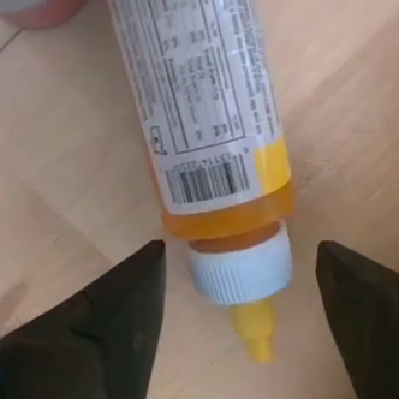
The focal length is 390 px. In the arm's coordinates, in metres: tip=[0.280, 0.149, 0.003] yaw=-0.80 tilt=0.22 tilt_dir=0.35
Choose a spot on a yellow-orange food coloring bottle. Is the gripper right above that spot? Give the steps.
Yellow-orange food coloring bottle: pixel (204, 113)
Going straight down, the gripper lands at: (234, 261)
Offset right in the image ≈ -0.010 m
Offset up in the image ≈ 0.039 m
Image right, in the arm's axes = (cos(yaw), sin(yaw)) = (cos(-0.80), sin(-0.80)) = (0.697, -0.717)
Image up, in the arm's axes = (-sin(yaw), cos(yaw)) = (0.717, 0.697)
Move = offset right · image right + offset up · image up = -0.010 · (0.697, -0.717) + 0.039 · (0.717, 0.697) = (0.021, 0.034) m
New position = tip + move = (0.280, 0.149) + (0.021, 0.034) = (0.301, 0.183) m
Length of the move = √(0.021² + 0.034²) = 0.040 m
Lined up (within 0.02 m)? 0.040 ≥ 0.02, so no
